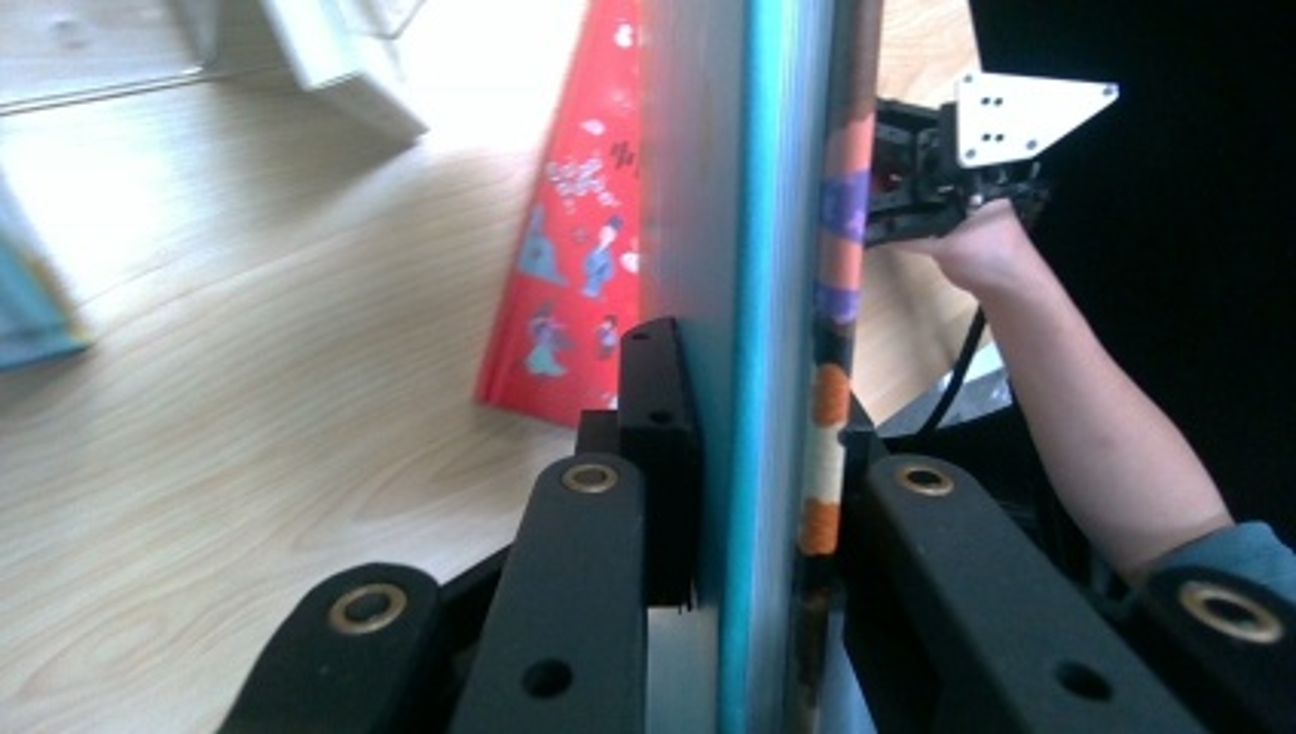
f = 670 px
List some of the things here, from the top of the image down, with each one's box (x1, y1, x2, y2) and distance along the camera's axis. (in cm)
red book: [477, 0, 639, 425]; 35.8 cm
blue book: [0, 177, 89, 370]; 23.0 cm

